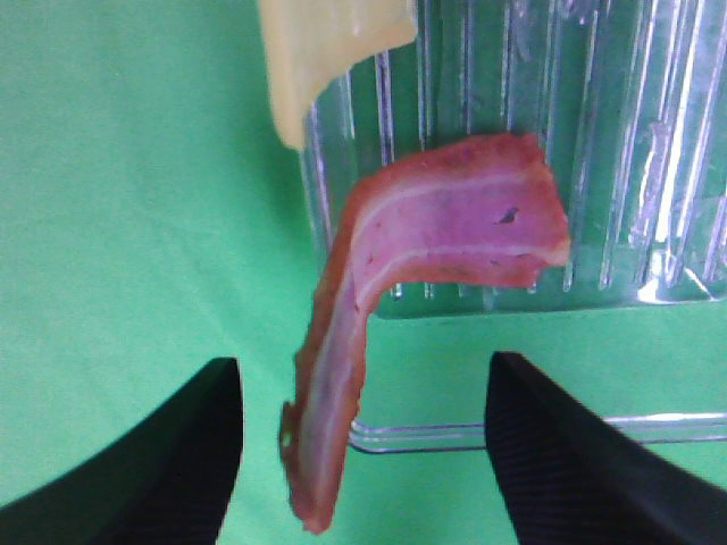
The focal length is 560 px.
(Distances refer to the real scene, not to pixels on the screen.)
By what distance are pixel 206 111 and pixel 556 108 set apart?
0.316 feet

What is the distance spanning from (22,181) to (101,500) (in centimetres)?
13.1

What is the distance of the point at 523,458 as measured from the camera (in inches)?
3.90

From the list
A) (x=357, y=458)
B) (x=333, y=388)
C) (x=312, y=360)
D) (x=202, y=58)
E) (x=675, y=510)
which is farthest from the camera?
(x=357, y=458)

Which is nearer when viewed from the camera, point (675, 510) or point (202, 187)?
point (675, 510)

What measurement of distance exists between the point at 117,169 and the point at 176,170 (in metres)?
0.02

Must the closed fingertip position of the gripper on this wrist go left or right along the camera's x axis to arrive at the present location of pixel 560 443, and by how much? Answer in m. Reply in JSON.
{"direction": "right", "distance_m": 0.030}

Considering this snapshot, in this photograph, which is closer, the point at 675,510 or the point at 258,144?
the point at 675,510

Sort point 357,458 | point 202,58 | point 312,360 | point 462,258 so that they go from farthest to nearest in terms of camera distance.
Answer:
point 357,458 > point 462,258 > point 202,58 > point 312,360

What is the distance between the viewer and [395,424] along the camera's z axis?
0.21 metres

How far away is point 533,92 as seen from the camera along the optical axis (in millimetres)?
152

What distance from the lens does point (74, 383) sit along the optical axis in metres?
0.21

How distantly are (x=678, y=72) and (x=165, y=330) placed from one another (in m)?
0.17

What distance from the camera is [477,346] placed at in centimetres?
19.5

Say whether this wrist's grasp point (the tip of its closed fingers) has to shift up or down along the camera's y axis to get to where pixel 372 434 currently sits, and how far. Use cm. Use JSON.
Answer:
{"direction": "down", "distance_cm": 1.8}

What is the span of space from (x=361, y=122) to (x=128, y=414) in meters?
0.14

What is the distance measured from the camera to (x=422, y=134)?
0.16 m

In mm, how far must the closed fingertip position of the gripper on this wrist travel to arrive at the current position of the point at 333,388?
6

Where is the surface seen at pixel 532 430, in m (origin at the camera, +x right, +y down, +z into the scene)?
(0.029, 0.031, 0.095)

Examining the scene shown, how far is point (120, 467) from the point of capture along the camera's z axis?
3.03 inches

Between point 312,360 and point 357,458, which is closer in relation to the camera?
point 312,360

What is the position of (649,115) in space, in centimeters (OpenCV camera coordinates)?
(7.9, -3.6, 15.5)

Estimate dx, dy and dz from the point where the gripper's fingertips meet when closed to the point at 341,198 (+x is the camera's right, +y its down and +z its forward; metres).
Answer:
(-0.006, -0.047, 0.047)

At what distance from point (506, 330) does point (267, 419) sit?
0.311ft

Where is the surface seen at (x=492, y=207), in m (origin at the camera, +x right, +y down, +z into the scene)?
(0.038, -0.012, 0.164)

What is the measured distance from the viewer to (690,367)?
0.650 feet

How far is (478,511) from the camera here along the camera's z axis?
0.775ft
